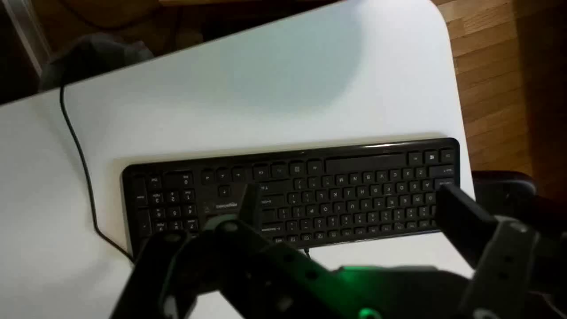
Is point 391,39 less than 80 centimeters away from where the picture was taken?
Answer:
yes
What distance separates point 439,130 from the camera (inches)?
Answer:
18.1 inches
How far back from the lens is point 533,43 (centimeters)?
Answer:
120.1 centimeters
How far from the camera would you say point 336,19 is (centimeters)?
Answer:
40.9 centimeters
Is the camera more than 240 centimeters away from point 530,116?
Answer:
no
